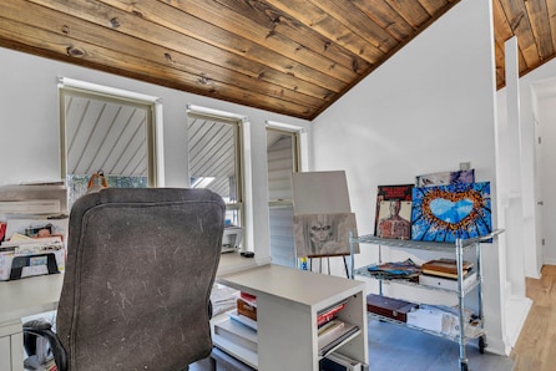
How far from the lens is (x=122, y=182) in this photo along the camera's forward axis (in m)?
2.24

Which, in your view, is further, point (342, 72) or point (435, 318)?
point (342, 72)

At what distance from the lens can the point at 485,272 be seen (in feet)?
7.39

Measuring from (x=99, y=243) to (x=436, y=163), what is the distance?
2.39m

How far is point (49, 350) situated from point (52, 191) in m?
0.92

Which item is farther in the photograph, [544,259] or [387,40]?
[544,259]

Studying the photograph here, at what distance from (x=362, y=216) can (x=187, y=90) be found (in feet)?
6.36

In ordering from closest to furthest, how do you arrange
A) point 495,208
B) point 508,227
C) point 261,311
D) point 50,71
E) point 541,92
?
point 261,311 → point 50,71 → point 495,208 → point 508,227 → point 541,92

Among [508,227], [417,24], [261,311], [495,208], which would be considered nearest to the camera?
[261,311]

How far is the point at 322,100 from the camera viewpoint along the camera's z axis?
128 inches

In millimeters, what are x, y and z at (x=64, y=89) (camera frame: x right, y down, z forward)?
(-1315, -592, 1974)

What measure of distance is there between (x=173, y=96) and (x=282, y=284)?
67.7 inches

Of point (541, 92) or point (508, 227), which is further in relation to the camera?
point (541, 92)

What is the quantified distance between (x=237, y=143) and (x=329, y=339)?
2.12 m

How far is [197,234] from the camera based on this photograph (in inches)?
44.6

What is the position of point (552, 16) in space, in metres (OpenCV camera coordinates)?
(2.47, -1.51, 2.86)

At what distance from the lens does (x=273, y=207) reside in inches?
132

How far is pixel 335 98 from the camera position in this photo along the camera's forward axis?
3.26 metres

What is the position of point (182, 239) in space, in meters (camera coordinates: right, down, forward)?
(-0.33, 0.19, 1.09)

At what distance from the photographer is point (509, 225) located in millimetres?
3269

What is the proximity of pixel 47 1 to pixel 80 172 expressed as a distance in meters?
0.98

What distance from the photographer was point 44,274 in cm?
158

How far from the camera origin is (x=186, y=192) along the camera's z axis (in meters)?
1.08
